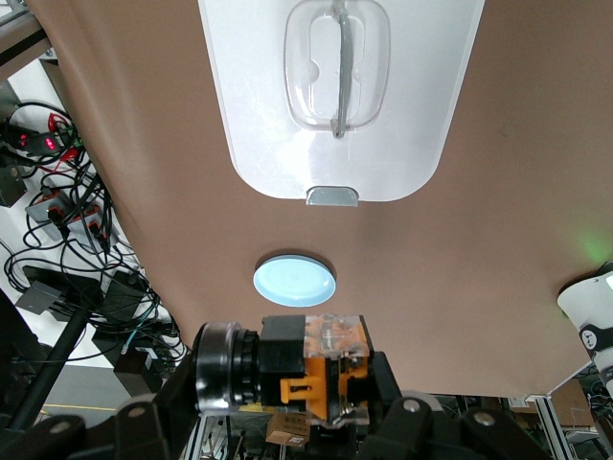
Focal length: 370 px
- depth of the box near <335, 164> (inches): 16.9
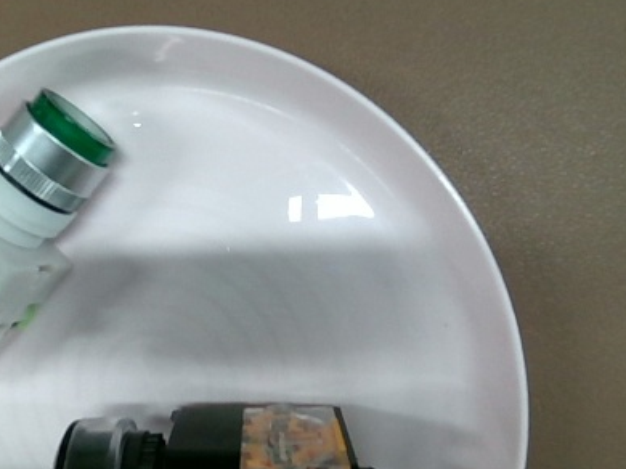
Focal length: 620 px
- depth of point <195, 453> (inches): 5.3
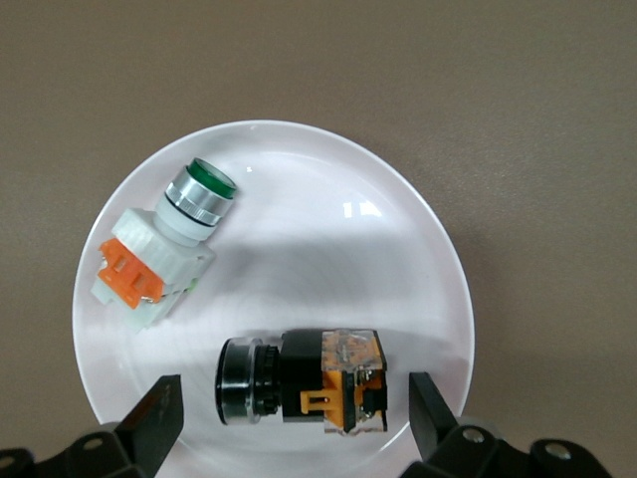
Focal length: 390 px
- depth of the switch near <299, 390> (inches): 5.8
